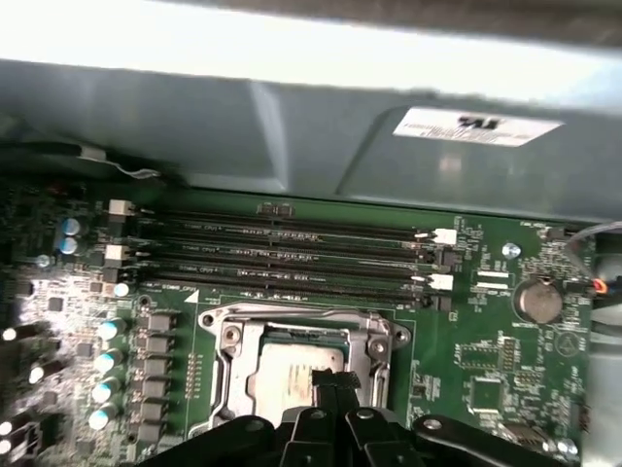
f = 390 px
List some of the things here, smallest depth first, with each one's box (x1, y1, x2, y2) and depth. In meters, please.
- silver screw: [246, 420, 263, 432]; 0.102 m
- silver screw: [424, 418, 442, 430]; 0.105 m
- silver screw: [357, 409, 374, 419]; 0.110 m
- silver screw: [224, 326, 241, 345]; 0.181 m
- metal CPU socket bracket: [189, 303, 412, 437]; 0.182 m
- silver screw: [35, 254, 52, 269]; 0.184 m
- black RAM slot: [156, 211, 431, 241]; 0.187 m
- silver screw: [557, 439, 578, 456]; 0.188 m
- silver screw: [501, 242, 522, 260]; 0.189 m
- green motherboard: [2, 183, 592, 466]; 0.190 m

